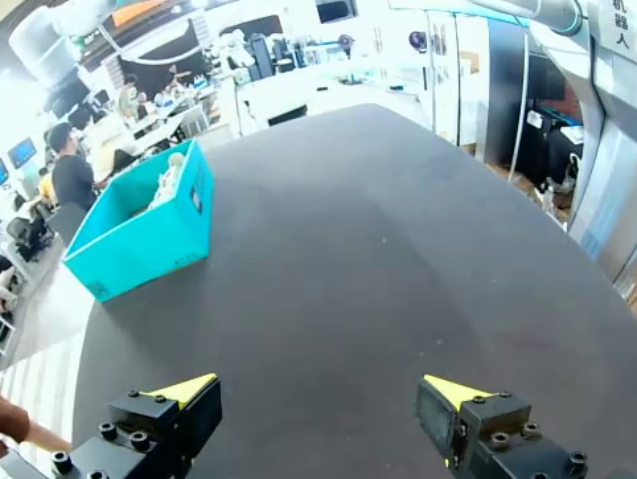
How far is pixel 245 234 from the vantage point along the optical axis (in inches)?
20.67

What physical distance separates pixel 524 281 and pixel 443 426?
0.363 m

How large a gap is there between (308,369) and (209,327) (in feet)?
0.556

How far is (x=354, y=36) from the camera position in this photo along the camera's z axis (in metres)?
4.253

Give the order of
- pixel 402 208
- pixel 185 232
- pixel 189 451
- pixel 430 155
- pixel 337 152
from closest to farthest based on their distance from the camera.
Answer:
pixel 189 451 → pixel 185 232 → pixel 402 208 → pixel 430 155 → pixel 337 152

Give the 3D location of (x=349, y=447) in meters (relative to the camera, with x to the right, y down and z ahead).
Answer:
(0.032, 0.212, 0.228)

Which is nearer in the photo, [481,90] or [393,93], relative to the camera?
[481,90]

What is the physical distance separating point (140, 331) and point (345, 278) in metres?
0.363

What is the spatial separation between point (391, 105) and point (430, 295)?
11.484 ft

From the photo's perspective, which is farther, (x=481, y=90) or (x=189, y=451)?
(x=481, y=90)

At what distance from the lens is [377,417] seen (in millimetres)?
248

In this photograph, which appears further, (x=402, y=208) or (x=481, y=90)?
(x=481, y=90)

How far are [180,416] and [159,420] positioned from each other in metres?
0.012

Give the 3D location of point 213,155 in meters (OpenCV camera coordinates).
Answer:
(-0.372, -0.308, 0.924)

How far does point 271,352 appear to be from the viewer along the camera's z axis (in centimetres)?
33.2

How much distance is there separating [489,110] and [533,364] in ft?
6.493

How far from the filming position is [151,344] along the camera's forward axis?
371mm

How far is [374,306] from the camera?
0.355 m

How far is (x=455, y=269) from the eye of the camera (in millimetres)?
373

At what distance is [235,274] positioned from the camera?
0.451m

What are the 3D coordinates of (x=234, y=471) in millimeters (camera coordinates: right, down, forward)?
(-96, 252, 219)

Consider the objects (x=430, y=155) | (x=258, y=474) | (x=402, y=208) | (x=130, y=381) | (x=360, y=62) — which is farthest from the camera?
(x=360, y=62)

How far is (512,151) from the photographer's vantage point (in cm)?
176.5
